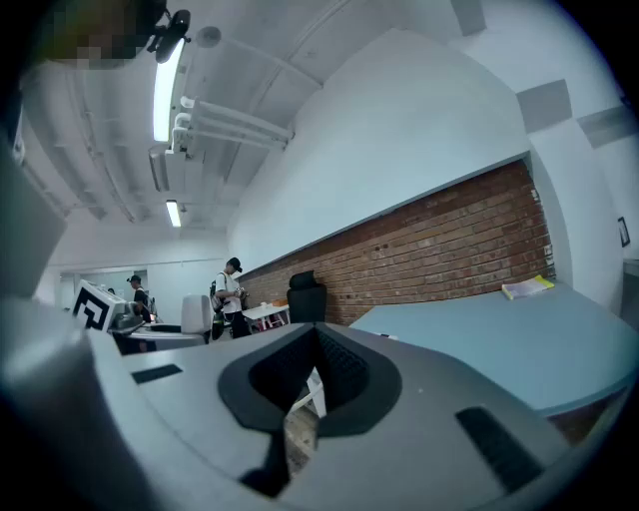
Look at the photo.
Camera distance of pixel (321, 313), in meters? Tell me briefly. The depth is 1.30 metres.
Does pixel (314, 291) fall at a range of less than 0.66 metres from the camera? no
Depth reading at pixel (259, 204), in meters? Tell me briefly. 2.37 metres, roughly.
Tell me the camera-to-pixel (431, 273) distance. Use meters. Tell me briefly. Around 0.83 metres.
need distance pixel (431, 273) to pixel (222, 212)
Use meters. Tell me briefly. It's about 4.44 metres.
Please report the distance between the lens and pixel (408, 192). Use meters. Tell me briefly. The camera is 0.79 metres from pixel (408, 192).
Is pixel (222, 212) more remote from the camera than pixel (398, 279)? yes
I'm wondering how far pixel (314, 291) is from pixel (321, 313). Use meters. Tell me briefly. It comes to 0.22 metres.
